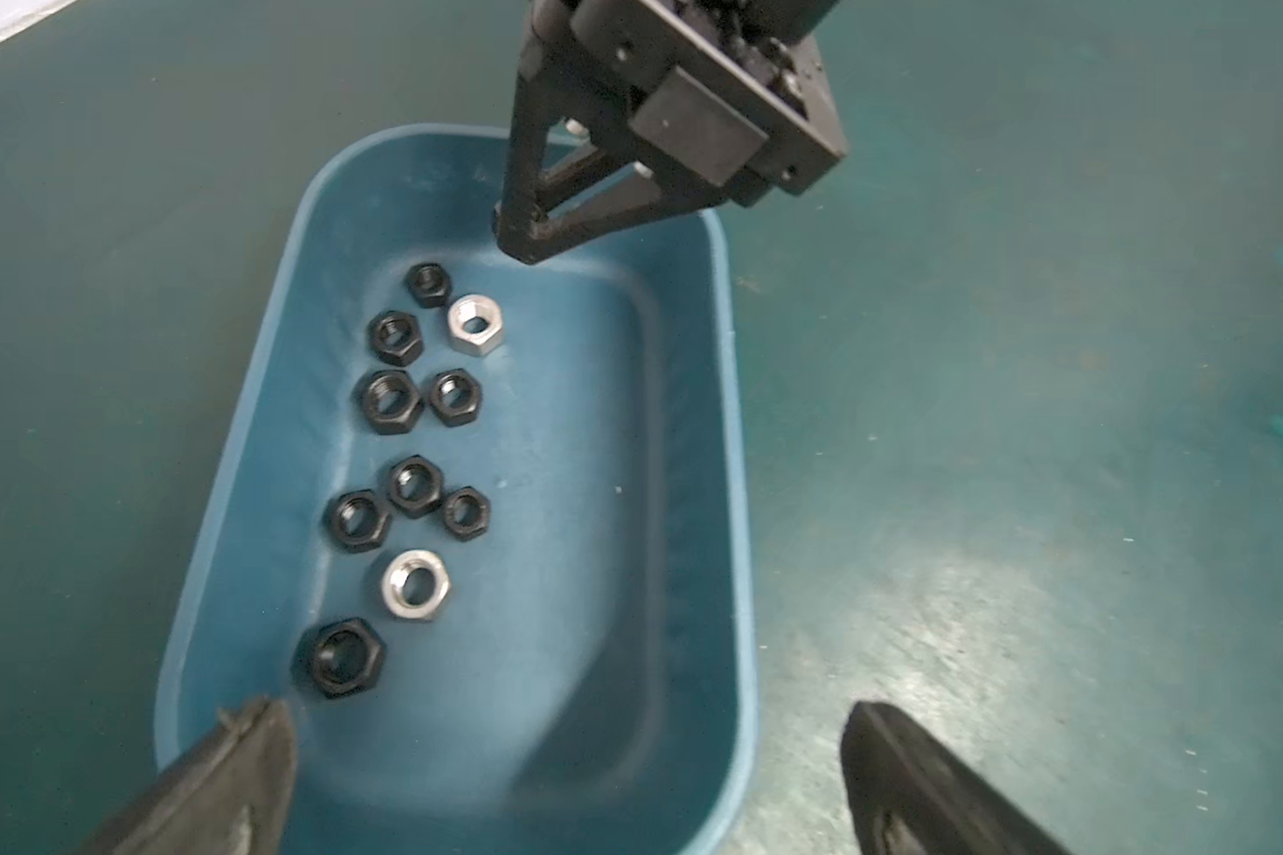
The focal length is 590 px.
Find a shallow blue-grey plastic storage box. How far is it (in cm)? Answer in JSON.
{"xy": [528, 782], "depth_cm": 20.4}
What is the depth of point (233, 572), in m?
0.18
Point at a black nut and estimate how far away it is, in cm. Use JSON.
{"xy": [452, 396], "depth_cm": 25.8}
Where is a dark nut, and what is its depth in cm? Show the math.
Position in the image: (388, 396)
Edge pixels: (391, 369), (391, 433)
Apparent size = 433 - 369 = 64 px
True size ≈ 2.6 cm
Depth = focal length × true size / apparent size = 590 × 2.6 / 64 = 24.0 cm
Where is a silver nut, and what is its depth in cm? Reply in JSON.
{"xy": [475, 316], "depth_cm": 27.6}
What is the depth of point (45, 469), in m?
0.23
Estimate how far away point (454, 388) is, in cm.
25.7
